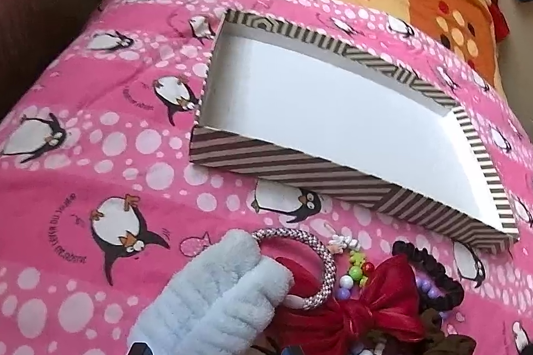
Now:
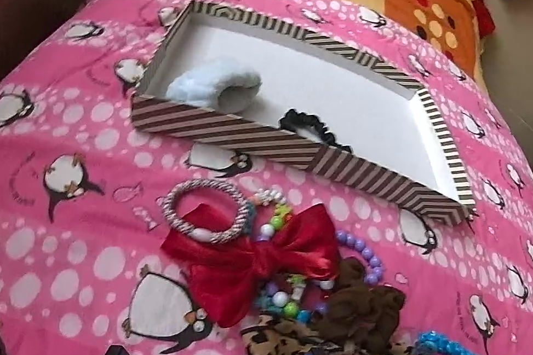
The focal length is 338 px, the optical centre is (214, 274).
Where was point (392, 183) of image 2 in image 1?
[452, 220]
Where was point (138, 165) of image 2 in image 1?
[202, 209]
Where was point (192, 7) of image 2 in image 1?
[228, 16]
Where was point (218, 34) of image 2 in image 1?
[257, 48]
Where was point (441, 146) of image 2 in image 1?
[481, 170]
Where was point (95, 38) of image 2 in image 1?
[125, 51]
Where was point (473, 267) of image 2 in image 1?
[514, 293]
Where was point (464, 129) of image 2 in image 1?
[493, 144]
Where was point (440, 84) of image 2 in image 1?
[468, 97]
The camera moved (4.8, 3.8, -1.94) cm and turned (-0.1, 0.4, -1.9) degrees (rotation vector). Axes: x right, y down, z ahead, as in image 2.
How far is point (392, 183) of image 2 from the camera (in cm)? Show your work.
Same point in image 1: (452, 220)
Lens distortion: too large to triangulate
Estimated depth ≈ 25.1 cm
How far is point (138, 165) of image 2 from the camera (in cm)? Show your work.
Same point in image 1: (202, 209)
Lens distortion: too large to triangulate
Estimated depth ≈ 23.6 cm
